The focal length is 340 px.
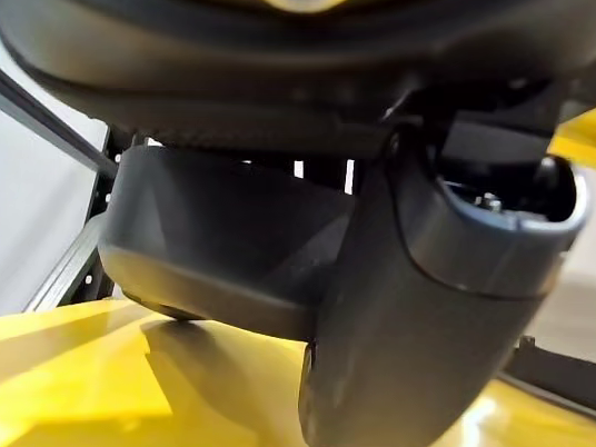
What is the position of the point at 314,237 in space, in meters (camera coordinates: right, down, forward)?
(0.004, 0.004, 0.088)

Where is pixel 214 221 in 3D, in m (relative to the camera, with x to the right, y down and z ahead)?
(-0.022, 0.000, 0.087)

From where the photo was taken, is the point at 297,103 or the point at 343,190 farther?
the point at 343,190

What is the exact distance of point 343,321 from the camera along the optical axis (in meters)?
0.077

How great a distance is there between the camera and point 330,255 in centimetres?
8.7

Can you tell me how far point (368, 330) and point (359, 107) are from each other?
0.046 metres

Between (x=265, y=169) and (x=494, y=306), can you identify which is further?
(x=265, y=169)

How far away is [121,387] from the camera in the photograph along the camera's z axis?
111 mm

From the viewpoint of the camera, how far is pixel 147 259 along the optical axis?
0.293 ft

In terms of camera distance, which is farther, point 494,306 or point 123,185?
point 123,185

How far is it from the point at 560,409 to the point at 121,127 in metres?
0.174

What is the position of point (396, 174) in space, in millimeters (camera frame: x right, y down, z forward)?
(18, -9, 63)

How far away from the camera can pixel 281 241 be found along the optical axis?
88 millimetres

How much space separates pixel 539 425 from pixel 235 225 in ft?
0.369

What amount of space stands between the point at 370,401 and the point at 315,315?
0.024 meters

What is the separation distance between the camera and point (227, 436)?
0.316 feet

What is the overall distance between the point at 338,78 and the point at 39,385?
0.127 meters

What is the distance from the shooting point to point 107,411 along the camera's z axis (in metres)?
0.097

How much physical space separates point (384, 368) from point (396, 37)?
64mm

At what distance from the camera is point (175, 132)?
0.225 feet

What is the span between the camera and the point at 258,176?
8.8cm
